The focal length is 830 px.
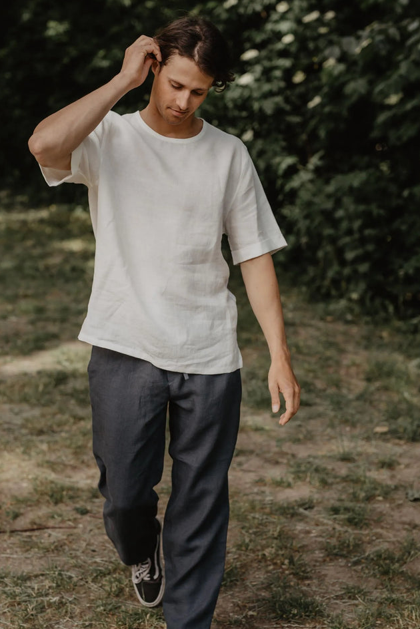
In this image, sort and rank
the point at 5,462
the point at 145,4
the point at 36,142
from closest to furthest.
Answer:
1. the point at 36,142
2. the point at 5,462
3. the point at 145,4

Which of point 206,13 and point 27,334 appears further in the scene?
point 206,13

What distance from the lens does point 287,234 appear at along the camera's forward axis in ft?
26.7

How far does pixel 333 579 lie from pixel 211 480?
1.08 meters

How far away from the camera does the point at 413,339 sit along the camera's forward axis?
6638 millimetres

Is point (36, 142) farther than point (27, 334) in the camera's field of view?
No

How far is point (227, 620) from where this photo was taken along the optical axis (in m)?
3.09

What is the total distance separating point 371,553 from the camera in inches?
140

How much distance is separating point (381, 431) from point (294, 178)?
3.35 metres

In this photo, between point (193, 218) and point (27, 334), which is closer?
point (193, 218)

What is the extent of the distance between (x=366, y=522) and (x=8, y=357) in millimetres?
3252

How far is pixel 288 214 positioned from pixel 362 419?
3.16m

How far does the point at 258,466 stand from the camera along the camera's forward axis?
444cm

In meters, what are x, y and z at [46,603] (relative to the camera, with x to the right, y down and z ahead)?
(-0.62, 1.09, 3.09)

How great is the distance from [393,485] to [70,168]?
264 centimetres

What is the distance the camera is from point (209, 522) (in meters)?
2.61

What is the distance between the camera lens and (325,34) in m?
7.33

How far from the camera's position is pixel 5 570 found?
10.9 ft

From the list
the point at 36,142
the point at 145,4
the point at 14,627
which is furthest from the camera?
the point at 145,4

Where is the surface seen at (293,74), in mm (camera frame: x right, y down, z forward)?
(793, -2296, 7995)

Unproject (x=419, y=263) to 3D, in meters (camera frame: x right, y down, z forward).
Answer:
(1.63, -0.39, 6.49)

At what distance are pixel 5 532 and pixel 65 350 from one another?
2.74m

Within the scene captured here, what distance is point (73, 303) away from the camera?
7644mm
